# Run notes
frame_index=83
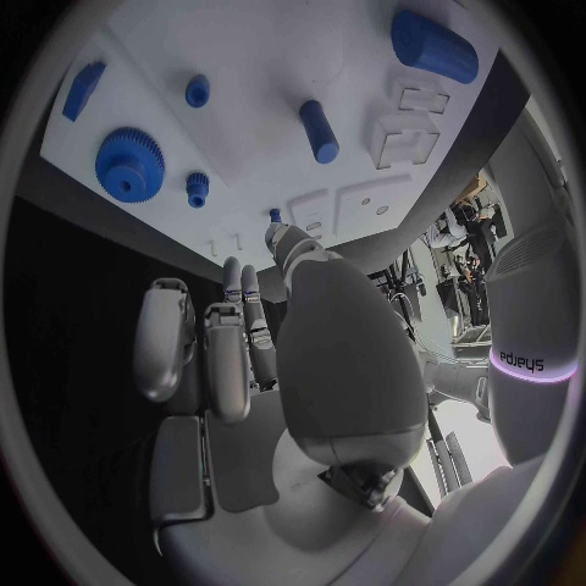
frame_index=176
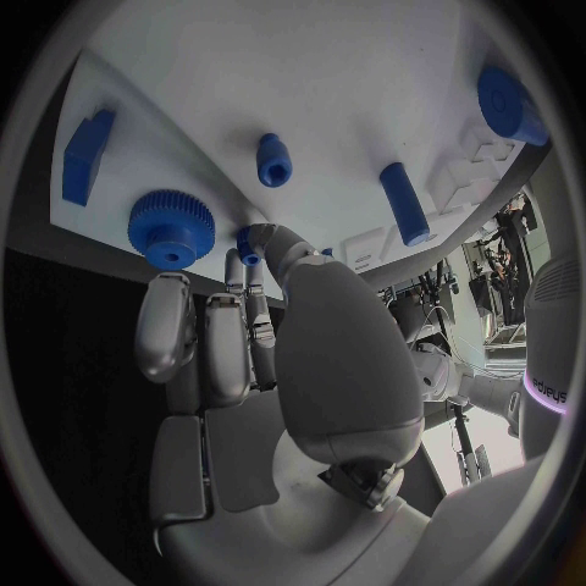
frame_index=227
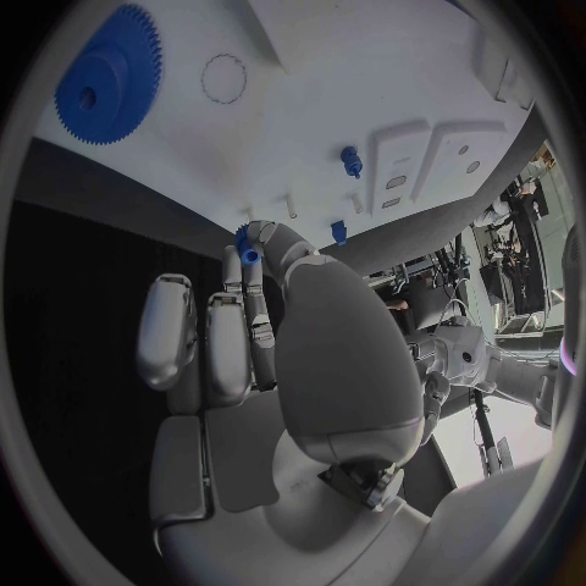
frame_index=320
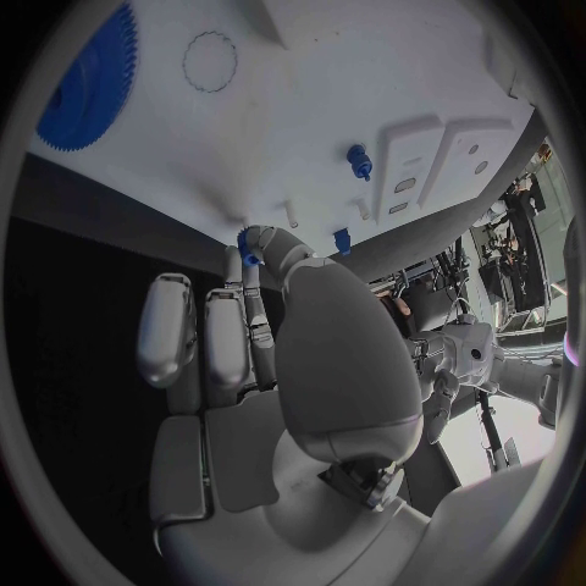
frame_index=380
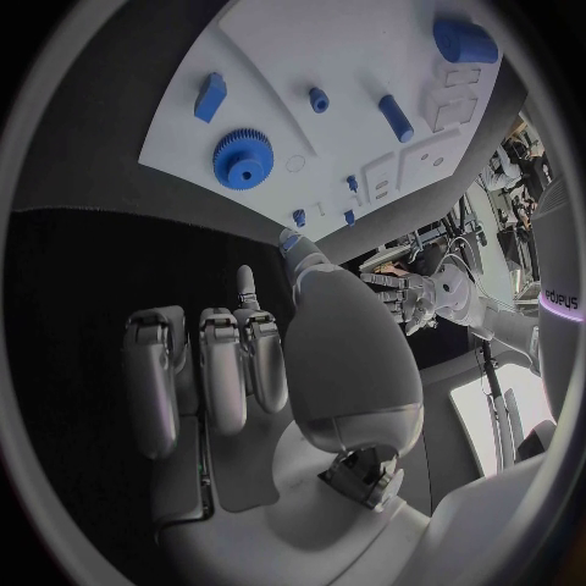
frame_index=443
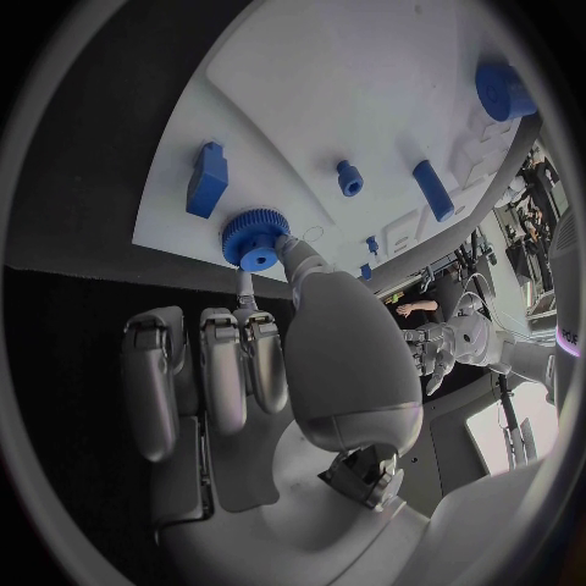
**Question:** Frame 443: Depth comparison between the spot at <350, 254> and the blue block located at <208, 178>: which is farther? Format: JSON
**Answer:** {"result": "spot at <350, 254>"}

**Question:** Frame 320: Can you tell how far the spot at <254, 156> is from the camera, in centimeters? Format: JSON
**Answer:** {"result_cm": 8.5}

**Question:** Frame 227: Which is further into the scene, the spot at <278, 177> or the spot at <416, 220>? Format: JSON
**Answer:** {"result": "spot at <416, 220>"}

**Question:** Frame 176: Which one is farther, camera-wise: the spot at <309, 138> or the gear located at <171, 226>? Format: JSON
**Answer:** {"result": "gear located at <171, 226>"}

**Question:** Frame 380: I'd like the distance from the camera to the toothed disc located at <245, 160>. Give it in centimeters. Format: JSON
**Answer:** {"result_cm": 12.3}

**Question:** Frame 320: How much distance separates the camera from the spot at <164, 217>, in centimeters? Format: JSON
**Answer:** {"result_cm": 10.5}

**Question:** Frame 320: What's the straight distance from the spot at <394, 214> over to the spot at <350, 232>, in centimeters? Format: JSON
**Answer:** {"result_cm": 6.1}

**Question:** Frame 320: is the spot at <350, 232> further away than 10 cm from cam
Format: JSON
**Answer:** {"result": true}

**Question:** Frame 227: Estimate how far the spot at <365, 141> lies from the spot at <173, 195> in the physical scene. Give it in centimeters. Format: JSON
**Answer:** {"result_cm": 15.5}

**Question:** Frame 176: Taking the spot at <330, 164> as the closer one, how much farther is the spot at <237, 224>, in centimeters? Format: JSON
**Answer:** {"result_cm": 4.6}

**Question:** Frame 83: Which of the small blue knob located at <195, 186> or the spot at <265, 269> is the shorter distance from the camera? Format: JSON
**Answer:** {"result": "small blue knob located at <195, 186>"}

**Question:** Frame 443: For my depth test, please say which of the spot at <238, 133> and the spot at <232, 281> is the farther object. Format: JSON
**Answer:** {"result": "spot at <232, 281>"}

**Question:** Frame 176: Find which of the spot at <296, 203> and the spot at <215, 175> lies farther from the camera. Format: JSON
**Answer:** {"result": "spot at <296, 203>"}

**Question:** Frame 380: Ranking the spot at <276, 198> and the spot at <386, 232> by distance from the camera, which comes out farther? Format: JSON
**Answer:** {"result": "spot at <386, 232>"}

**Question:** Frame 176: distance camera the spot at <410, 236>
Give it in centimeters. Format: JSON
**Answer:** {"result_cm": 6.8}

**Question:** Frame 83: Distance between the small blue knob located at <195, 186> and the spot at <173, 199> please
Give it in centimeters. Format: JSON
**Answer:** {"result_cm": 4.0}

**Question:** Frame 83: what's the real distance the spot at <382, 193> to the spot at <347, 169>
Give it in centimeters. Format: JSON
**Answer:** {"result_cm": 7.4}

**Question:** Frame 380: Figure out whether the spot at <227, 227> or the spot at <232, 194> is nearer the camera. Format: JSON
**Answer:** {"result": "spot at <232, 194>"}

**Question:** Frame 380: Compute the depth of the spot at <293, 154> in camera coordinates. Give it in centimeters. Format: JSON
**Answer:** {"result_cm": 15.5}

